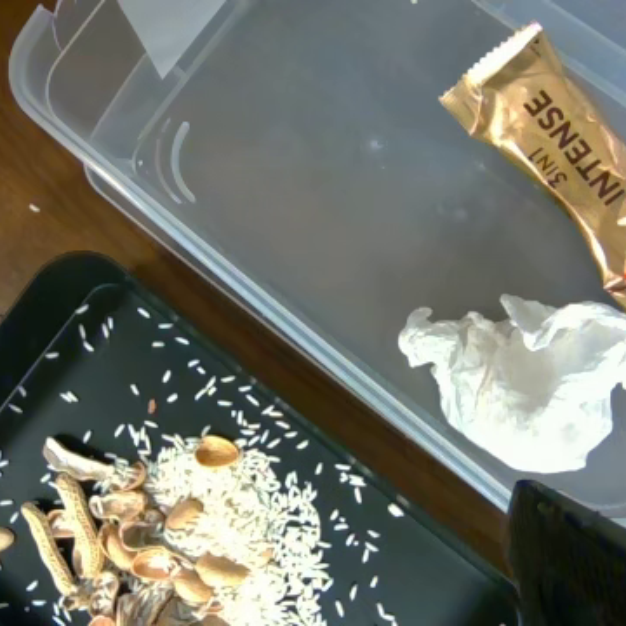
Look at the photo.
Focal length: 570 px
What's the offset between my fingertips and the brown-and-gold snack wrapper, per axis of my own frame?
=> Right by 0.151 m, up by 0.021 m, forward by 0.156 m.
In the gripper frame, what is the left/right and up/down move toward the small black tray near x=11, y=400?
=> Left by 0.111 m, down by 0.088 m.
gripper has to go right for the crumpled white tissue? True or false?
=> True.
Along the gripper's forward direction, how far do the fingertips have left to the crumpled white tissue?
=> Approx. 0.104 m.
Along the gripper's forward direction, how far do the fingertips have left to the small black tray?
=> Approx. 0.161 m.
